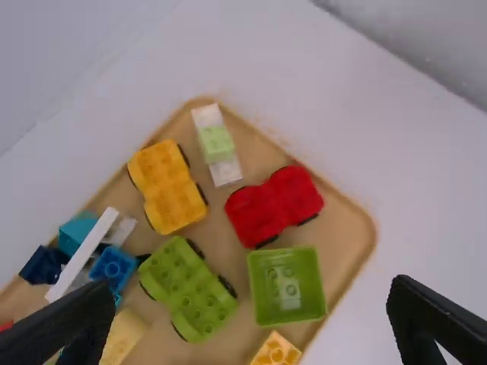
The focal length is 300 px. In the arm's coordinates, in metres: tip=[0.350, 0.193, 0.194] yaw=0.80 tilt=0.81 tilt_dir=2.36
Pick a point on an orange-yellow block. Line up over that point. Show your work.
Orange-yellow block: at (275, 352)
Where the gripper would land: (248, 293)
Gap right in the image ≈ 0.025 m
Gap up in the image ≈ -0.052 m
Image right, in the arm's axes = (cos(yaw), sin(yaw)) = (cos(0.80), sin(0.80)) = (0.697, 0.717)
Image up, in the arm's axes = (-sin(yaw), cos(yaw)) = (-0.717, 0.697)
Move = gap right * image right + gap up * image up = 0.025 * (0.697, 0.717) + (-0.052) * (-0.717, 0.697) = (0.055, -0.018) m
New position = tip + move = (0.350, 0.193) + (0.055, -0.018) = (0.405, 0.175) m
Length of the move = sqrt(0.055^2 + (-0.018)^2) = 0.058 m
Lined up before the move (within 0.02 m)? 0.058 >= 0.02, so no
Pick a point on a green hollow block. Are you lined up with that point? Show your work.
Green hollow block: at (287, 286)
Where the gripper would land: (248, 293)
Gap right in the image ≈ 0.036 m
Gap up in the image ≈ 0.006 m
Image right, in the arm's axes = (cos(yaw), sin(yaw)) = (cos(0.80), sin(0.80)) = (0.697, 0.717)
Image up, in the arm's axes = (-sin(yaw), cos(yaw)) = (-0.717, 0.697)
Move = gap right * image right + gap up * image up = 0.036 * (0.697, 0.717) + 0.006 * (-0.717, 0.697) = (0.021, 0.030) m
New position = tip + move = (0.350, 0.193) + (0.021, 0.030) = (0.371, 0.223) m
Length of the move = sqrt(0.021^2 + 0.030^2) = 0.037 m
Lined up (within 0.02 m)? 0.037 >= 0.02, so no
